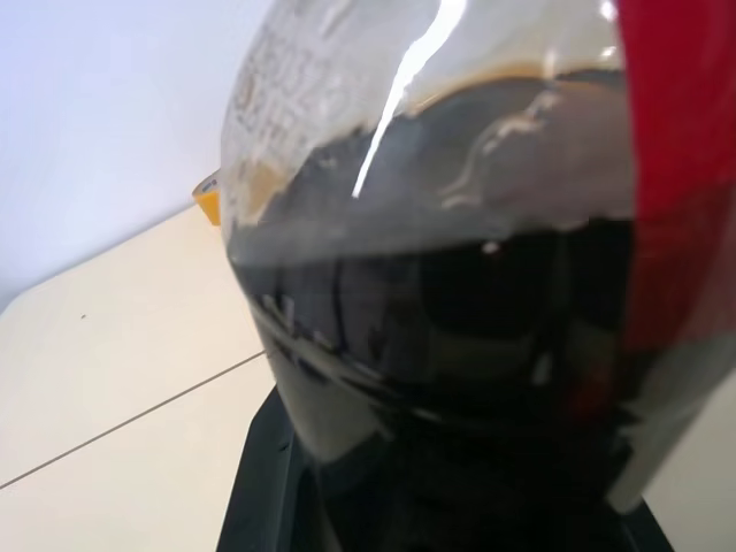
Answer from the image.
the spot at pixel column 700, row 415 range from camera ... 5.6 inches.
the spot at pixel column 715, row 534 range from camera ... 4.6 inches.
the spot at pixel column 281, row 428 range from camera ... 2.8 inches.
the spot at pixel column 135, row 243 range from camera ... 21.2 inches.
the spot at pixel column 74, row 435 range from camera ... 10.8 inches.
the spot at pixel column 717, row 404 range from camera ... 5.7 inches.
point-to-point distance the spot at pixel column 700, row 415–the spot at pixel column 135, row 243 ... 22.0 inches.
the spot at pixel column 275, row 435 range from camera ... 2.7 inches.
